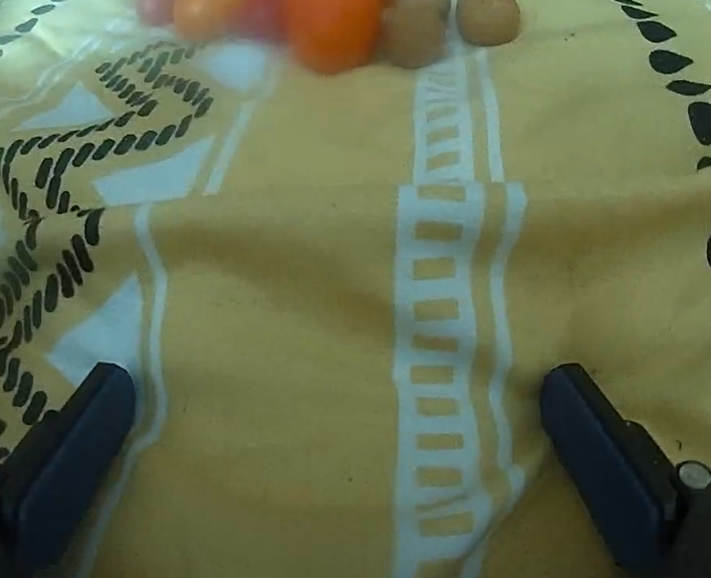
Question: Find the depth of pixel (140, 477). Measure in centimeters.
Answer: Approx. 9 cm

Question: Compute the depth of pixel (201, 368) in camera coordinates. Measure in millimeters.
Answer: Approx. 104 mm

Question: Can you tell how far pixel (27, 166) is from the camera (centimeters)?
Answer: Approx. 13 cm

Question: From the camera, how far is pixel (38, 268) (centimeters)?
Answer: Approx. 12 cm

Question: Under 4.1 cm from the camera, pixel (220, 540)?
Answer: No

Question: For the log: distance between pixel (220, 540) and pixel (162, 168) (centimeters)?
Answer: Approx. 10 cm

